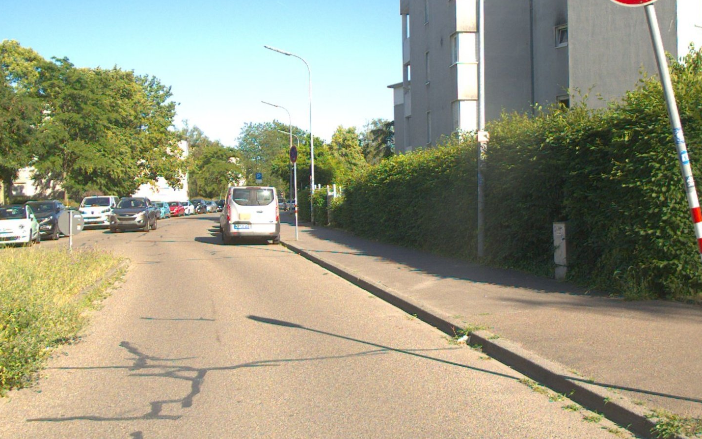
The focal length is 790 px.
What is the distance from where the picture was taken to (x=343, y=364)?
24.3 feet

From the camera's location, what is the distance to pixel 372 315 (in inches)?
414

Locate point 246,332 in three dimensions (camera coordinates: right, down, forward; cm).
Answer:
(-121, 125, 931)

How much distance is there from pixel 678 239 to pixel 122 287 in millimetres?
9192

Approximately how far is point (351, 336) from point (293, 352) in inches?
42.5

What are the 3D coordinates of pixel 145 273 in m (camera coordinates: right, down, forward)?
(-4.33, 1.07, 16.88)

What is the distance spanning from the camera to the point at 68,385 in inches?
267

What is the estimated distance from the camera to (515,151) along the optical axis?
1485 centimetres

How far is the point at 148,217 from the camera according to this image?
39.5 metres

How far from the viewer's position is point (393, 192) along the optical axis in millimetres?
23911

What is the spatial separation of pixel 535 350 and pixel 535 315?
1699 millimetres

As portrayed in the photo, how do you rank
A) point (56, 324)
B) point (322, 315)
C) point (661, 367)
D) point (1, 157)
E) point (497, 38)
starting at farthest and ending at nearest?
point (1, 157), point (497, 38), point (322, 315), point (56, 324), point (661, 367)

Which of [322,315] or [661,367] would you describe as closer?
[661,367]

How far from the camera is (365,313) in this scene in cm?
1070

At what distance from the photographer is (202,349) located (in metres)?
8.24

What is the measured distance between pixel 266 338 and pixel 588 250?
5.72 m

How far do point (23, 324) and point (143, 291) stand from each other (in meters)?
6.71

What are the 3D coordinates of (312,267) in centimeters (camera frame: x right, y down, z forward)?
(-88, 103, 1809)

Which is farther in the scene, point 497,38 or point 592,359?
point 497,38

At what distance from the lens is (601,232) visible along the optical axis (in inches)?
450

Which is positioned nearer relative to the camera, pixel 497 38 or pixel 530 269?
pixel 530 269

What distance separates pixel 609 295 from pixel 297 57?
3237 cm

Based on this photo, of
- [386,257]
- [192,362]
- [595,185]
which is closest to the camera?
[192,362]
